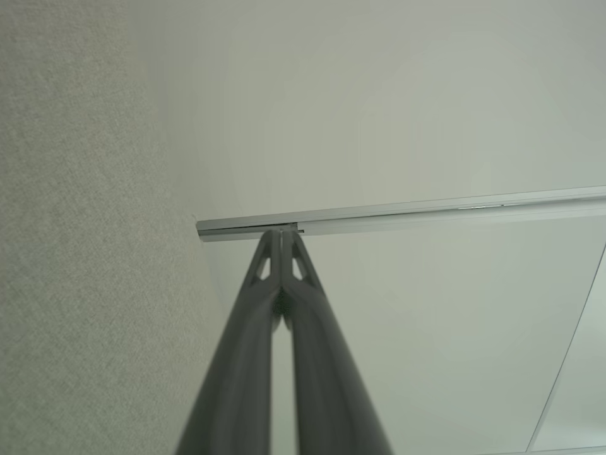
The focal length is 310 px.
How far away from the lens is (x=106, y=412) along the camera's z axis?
210 millimetres

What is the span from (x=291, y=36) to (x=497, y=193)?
1.808ft

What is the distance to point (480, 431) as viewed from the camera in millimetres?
1002

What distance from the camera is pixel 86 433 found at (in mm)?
191

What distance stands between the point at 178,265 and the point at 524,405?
1135 mm

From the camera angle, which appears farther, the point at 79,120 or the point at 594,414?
the point at 594,414

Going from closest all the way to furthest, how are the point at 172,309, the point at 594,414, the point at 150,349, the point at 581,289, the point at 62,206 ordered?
the point at 62,206, the point at 150,349, the point at 172,309, the point at 581,289, the point at 594,414

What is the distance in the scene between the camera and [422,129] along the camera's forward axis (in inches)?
25.20

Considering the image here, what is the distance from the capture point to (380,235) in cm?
75.8

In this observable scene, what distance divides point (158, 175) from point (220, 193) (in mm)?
406

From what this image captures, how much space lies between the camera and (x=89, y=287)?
7.97 inches

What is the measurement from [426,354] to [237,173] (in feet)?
2.322

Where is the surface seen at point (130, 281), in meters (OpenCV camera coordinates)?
(-0.144, 0.045, 0.249)

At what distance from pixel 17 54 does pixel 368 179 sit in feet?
2.048

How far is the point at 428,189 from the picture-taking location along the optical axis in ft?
2.288

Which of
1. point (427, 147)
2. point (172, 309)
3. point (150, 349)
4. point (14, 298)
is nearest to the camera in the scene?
point (14, 298)

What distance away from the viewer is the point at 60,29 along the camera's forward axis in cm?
19.3

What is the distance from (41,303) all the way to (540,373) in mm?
1159

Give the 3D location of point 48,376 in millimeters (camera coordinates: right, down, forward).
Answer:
(-145, 86, 166)

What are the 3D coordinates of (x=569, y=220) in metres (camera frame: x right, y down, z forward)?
(0.603, -0.016, 0.694)

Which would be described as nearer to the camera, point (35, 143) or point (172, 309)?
point (35, 143)

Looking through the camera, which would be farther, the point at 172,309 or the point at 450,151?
the point at 450,151

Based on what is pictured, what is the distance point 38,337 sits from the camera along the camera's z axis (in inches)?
6.34
